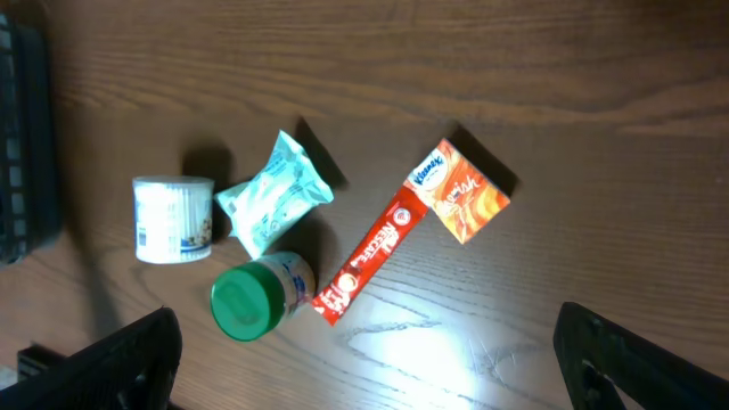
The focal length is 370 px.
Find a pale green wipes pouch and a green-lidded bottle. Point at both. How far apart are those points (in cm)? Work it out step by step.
Pale green wipes pouch: at (264, 204), depth ≈ 36.6 cm
Green-lidded bottle: at (262, 289), depth ≈ 31.0 cm
Gap in the image plane ≈ 7.3 cm
Depth gap = 36.6 − 31.0 = 5.6 cm
Total distance = √(gap in the image plane² + depth gap²) = √(7.3² + 5.6²) = 9.2 cm
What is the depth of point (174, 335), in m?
0.095
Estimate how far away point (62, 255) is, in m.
0.547
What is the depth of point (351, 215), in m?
0.365
